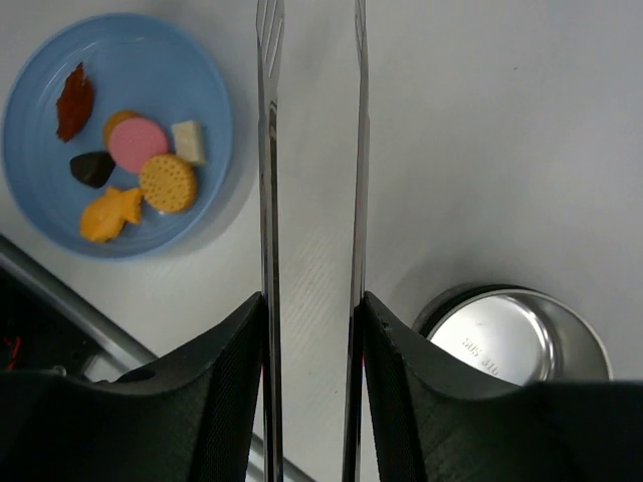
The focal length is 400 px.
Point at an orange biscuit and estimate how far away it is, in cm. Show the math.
Location: (166, 178)
Endpoints: (162, 155), (174, 212)
Size in the image = √((174 - 162)² + (212 - 155)²) = 58 px
Physical size ≈ 4.5 cm
Depth = focal length × physical size / size in the image = 400 × 4.5 / 58 = 31.0 cm
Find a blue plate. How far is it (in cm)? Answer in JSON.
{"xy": [146, 67], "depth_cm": 32.5}
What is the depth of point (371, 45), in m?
0.311
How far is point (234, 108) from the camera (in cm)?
32.4
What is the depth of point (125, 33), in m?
0.319
